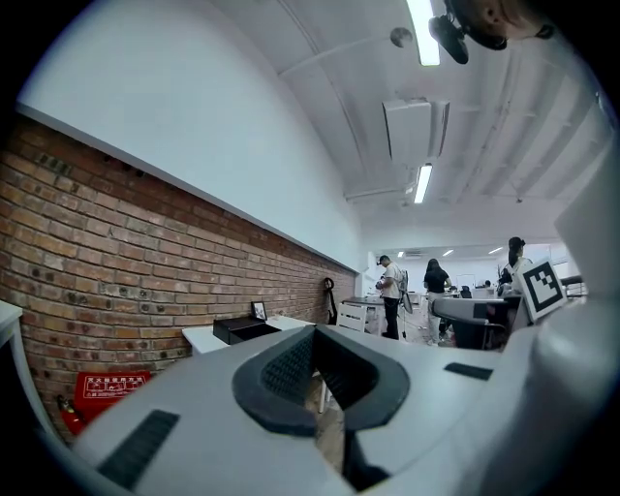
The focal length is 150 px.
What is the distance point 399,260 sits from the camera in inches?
182.81

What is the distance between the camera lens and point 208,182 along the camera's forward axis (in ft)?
1.95

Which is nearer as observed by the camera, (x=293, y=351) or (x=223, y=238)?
(x=293, y=351)

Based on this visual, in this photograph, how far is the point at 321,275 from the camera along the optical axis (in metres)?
1.99

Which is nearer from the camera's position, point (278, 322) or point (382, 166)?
point (278, 322)

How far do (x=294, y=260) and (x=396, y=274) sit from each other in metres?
2.11

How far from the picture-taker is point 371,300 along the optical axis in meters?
3.07

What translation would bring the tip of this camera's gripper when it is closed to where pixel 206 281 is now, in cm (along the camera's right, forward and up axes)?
(-58.6, 59.0, -12.2)

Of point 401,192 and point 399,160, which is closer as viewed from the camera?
point 399,160

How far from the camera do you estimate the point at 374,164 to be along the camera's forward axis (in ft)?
7.57

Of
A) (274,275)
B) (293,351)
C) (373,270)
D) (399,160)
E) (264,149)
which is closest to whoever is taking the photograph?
(293,351)

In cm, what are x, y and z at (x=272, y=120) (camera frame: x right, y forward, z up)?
(-32.6, 97.5, 109.5)

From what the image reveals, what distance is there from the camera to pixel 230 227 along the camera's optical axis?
2.801 feet

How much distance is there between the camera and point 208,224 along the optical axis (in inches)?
28.64

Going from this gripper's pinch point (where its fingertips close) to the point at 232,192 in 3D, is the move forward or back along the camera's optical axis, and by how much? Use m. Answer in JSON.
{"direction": "forward", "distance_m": 0.612}

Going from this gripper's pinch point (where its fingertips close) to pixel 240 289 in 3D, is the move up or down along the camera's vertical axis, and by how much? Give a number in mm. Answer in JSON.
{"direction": "down", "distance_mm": 208}

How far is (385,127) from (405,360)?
257.2 cm

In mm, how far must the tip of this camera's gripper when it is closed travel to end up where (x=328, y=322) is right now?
2073

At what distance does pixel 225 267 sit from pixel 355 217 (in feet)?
10.64

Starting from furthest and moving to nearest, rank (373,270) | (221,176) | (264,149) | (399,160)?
(373,270), (399,160), (264,149), (221,176)

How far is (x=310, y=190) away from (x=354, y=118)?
127.1 cm

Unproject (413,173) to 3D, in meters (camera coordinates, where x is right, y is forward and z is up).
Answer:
(1.747, 2.041, 1.306)

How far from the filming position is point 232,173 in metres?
0.71

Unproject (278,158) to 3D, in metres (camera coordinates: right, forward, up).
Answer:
(-0.267, 1.063, 0.748)

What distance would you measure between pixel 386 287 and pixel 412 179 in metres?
2.06

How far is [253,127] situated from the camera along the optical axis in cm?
80.8

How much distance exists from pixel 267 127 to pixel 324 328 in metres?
1.37
